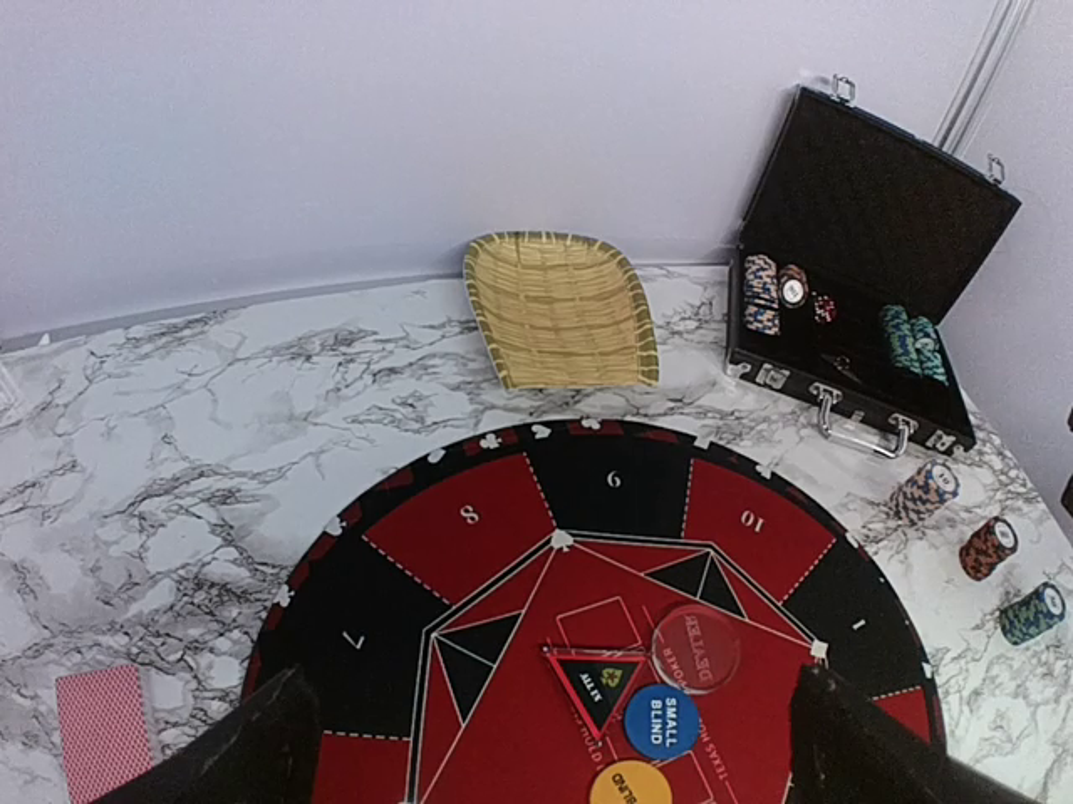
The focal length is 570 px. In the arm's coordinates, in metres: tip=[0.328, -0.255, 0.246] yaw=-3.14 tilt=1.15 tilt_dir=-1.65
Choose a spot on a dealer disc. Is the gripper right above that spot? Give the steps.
Dealer disc: pixel (694, 640)
Going straight down, the gripper lands at: (477, 780)
Gap right in the picture ≈ 0.135 m
Gap up in the picture ≈ 0.088 m
Picture right, in the arm's axes = (cos(yaw), sin(yaw)) = (cos(-3.14), sin(-3.14)) = (-1.000, -0.002)
Picture up, in the arm's axes = (-sin(yaw), cos(yaw)) = (0.002, -1.000)
Move = gap right × picture right + gap up × picture up = 0.135 × (-1.000, -0.002) + 0.088 × (0.002, -1.000) = (-0.135, -0.088) m
New position = tip + move = (0.328, -0.255) + (-0.135, -0.088) = (0.193, -0.343) m
Distance to move = √((-0.135)² + (-0.088)²) = 0.161 m
Lined up (within 0.02 m)? 0.161 ≥ 0.02, so no
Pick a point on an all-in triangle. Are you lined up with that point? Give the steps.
All-in triangle: pixel (597, 679)
Going straight down, the gripper lands at: (477, 780)
Gap right in the picture ≈ 0.070 m
Gap up in the picture ≈ 0.064 m
Picture right, in the arm's axes = (cos(yaw), sin(yaw)) = (cos(-3.14), sin(-3.14)) = (-1.000, -0.002)
Picture up, in the arm's axes = (-sin(yaw), cos(yaw)) = (0.002, -1.000)
Move = gap right × picture right + gap up × picture up = 0.070 × (-1.000, -0.002) + 0.064 × (0.002, -1.000) = (-0.070, -0.064) m
New position = tip + move = (0.328, -0.255) + (-0.070, -0.064) = (0.258, -0.319) m
Distance to move = √((-0.070)² + (-0.064)²) = 0.095 m
Lined up (within 0.02 m)? 0.095 ≥ 0.02, so no
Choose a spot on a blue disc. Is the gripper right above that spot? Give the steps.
Blue disc: pixel (661, 712)
Going straight down, the gripper lands at: (477, 780)
Gap right in the picture ≈ 0.110 m
Gap up in the picture ≈ 0.042 m
Picture right, in the arm's axes = (cos(yaw), sin(yaw)) = (cos(-3.14), sin(-3.14)) = (-1.000, -0.002)
Picture up, in the arm's axes = (-sin(yaw), cos(yaw)) = (0.002, -1.000)
Move = gap right × picture right + gap up × picture up = 0.110 × (-1.000, -0.002) + 0.042 × (0.002, -1.000) = (-0.110, -0.042) m
New position = tip + move = (0.328, -0.255) + (-0.110, -0.042) = (0.218, -0.297) m
Distance to move = √((-0.110)² + (-0.042)²) = 0.118 m
Lined up (within 0.02 m)? 0.118 ≥ 0.02, so no
